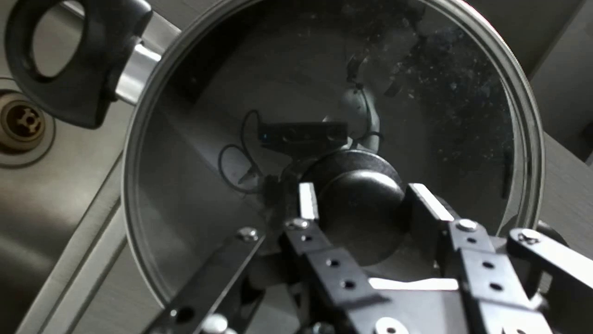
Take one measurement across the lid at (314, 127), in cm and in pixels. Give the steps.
Real size ≈ 24.5 cm
Endpoints: (126, 166), (527, 83)
Size in the image = √((527 − 126)² + (166 − 83)²) = 409 px
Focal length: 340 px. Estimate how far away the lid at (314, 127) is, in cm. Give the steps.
Depth = focal length × real size / size in the image = 340 × 24.5 / 409 = 20.4 cm
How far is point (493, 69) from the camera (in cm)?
20.7
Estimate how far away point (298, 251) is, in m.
0.11
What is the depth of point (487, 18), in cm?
122.9
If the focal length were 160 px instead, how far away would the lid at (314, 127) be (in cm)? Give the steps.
Depth = focal length × real size / size in the image = 160 × 24.5 / 409 = 9.6 cm
